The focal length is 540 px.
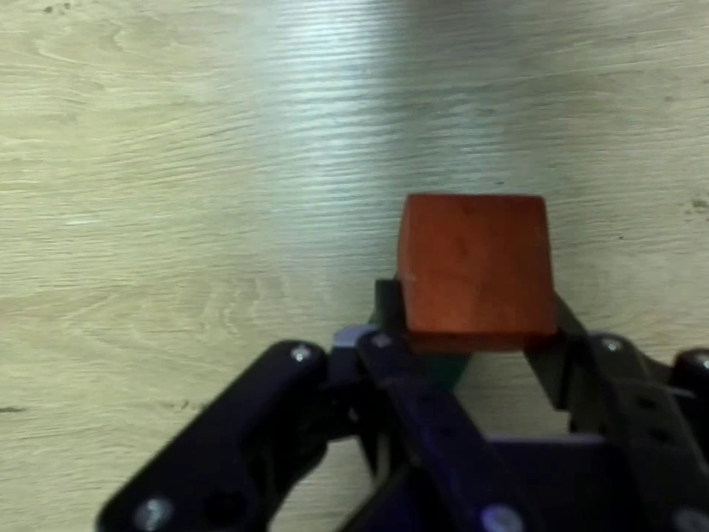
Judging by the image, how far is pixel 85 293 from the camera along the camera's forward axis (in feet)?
1.043

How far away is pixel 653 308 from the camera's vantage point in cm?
29.7

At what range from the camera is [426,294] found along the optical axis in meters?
0.142

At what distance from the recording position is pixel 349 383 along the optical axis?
118 millimetres

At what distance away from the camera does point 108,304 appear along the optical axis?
1.038 feet

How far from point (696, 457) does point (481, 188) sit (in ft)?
0.779

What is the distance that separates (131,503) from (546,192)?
279 mm

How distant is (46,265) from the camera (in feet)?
1.052

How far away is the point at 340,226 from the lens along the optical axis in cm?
31.2

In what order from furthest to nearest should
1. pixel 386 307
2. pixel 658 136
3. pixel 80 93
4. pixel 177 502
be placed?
pixel 80 93, pixel 658 136, pixel 386 307, pixel 177 502

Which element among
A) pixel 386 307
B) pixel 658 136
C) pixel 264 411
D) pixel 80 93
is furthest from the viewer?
pixel 80 93

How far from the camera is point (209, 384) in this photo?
1.014 ft

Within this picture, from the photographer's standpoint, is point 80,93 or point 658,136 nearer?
point 658,136

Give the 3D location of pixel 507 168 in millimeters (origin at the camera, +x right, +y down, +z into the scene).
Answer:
(87, -56, 309)

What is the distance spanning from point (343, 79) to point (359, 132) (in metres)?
0.034

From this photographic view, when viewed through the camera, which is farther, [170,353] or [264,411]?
[170,353]

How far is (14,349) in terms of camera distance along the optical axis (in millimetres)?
318

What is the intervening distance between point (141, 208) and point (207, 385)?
0.111 meters

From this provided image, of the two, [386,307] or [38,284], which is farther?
[38,284]

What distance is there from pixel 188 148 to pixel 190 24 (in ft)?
0.251

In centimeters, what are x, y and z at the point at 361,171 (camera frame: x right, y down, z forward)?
(0.4, -5.5, 31.4)

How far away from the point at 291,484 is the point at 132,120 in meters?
0.276

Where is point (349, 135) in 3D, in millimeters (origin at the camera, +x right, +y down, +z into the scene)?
(-3, -76, 317)
